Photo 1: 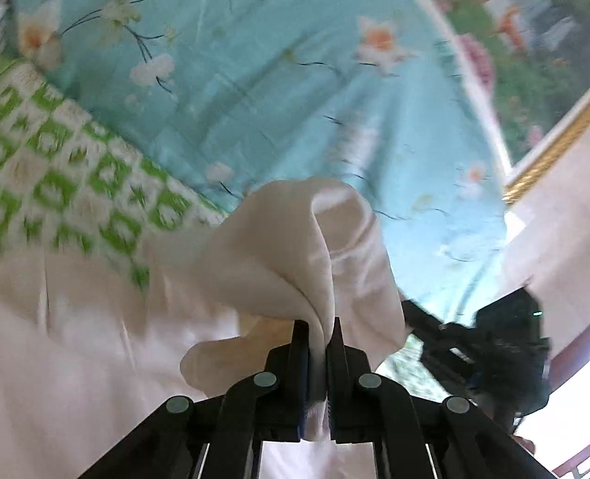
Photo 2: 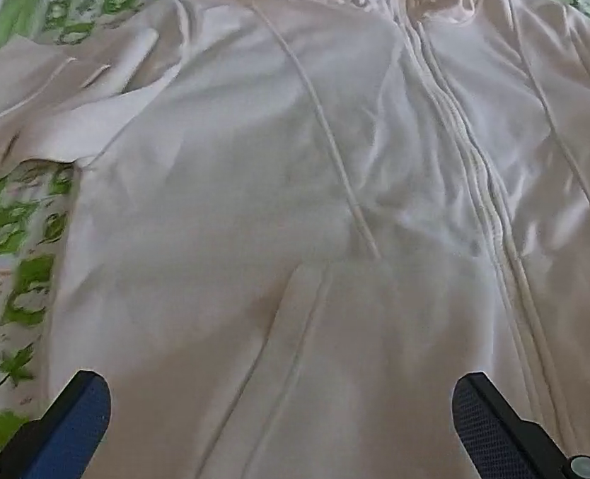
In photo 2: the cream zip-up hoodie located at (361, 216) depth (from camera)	23.2 cm
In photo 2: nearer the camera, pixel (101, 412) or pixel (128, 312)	pixel (101, 412)
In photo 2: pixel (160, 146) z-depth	25.5 cm
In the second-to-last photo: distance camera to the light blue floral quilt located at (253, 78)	24.4 cm
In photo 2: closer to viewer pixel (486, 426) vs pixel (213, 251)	pixel (486, 426)
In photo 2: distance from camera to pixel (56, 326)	17.2 cm
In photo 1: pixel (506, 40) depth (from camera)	43.1 cm
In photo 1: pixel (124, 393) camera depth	13.8 cm
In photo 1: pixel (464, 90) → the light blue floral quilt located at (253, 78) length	33.0 cm
